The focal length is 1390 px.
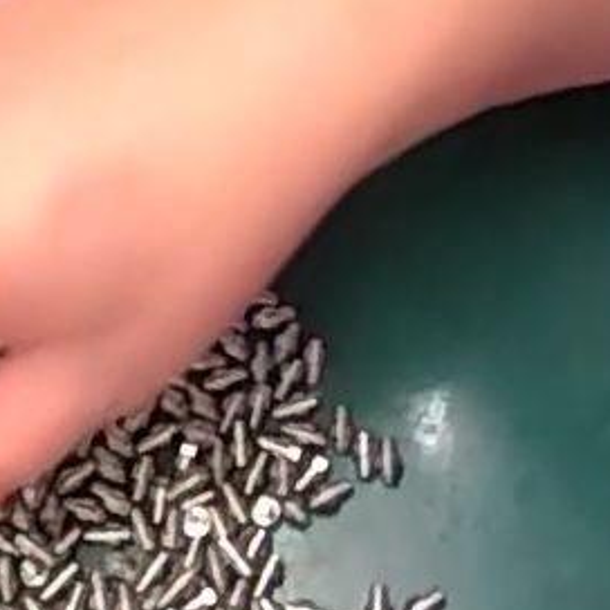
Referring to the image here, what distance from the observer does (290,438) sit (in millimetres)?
301

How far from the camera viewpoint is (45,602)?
0.290m

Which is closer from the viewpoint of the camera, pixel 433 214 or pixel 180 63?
pixel 180 63

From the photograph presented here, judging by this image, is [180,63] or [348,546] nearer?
[180,63]

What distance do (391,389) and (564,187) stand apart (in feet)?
0.205

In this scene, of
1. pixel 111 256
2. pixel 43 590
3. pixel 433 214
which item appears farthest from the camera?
pixel 433 214

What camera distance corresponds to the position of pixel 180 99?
0.228m

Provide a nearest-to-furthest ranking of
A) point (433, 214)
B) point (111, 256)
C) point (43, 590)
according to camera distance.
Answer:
point (111, 256) < point (43, 590) < point (433, 214)

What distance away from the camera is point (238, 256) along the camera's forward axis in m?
0.234

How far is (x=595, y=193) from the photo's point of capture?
320 millimetres

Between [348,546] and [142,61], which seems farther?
[348,546]

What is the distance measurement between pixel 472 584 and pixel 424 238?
0.079 m

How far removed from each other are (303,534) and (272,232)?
0.086 metres

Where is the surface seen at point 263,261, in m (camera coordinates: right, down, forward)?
(-0.007, -0.007, 0.238)

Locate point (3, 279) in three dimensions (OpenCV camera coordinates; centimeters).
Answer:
(-4.7, -0.4, 21.7)

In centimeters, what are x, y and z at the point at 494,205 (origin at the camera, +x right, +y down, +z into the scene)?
(4.4, -2.3, 32.1)

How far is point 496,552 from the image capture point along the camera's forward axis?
294 mm

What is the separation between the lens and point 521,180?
1.053ft

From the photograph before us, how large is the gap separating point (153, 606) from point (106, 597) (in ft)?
0.034

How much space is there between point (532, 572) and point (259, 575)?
57 mm

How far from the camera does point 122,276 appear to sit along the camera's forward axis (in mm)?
224

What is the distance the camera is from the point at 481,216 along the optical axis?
32.1cm
